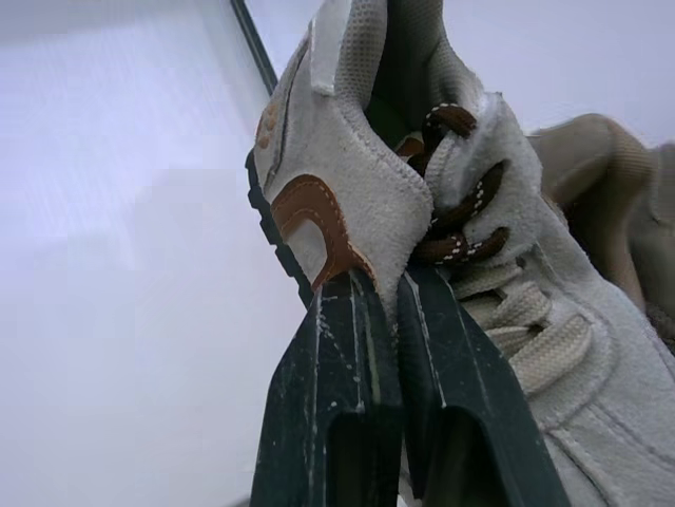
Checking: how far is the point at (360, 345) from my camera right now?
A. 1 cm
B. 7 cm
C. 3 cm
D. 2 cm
B. 7 cm
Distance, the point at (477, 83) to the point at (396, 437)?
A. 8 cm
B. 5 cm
A. 8 cm
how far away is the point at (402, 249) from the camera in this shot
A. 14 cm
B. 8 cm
B. 8 cm
